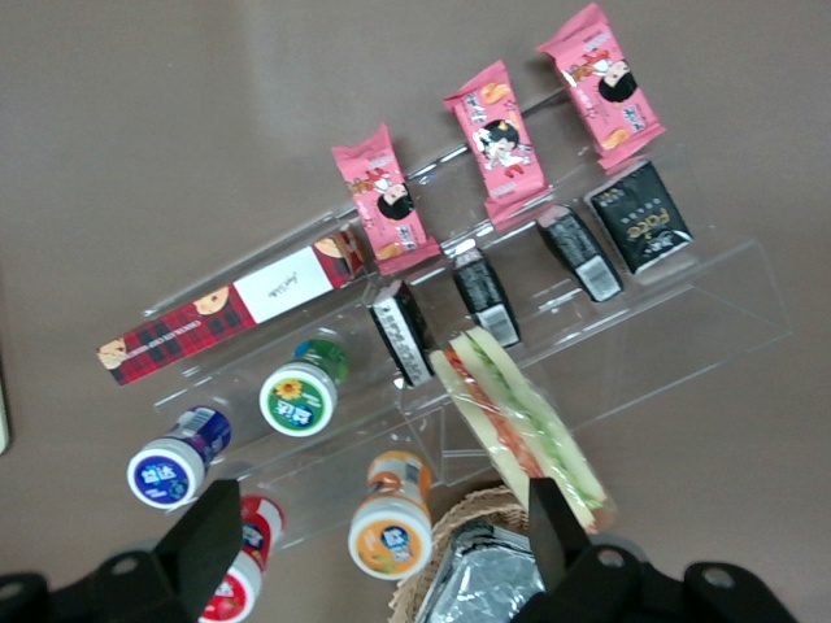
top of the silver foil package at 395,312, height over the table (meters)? 0.143
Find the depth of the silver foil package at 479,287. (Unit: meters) 0.371
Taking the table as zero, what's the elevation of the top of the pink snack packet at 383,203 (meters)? 0.067
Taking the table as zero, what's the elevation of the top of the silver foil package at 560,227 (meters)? 0.143
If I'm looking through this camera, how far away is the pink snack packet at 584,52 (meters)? 0.398
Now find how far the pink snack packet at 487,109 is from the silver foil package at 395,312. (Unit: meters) 0.187
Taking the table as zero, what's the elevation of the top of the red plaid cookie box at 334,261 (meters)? 0.113
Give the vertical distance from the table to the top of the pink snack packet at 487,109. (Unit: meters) 0.067
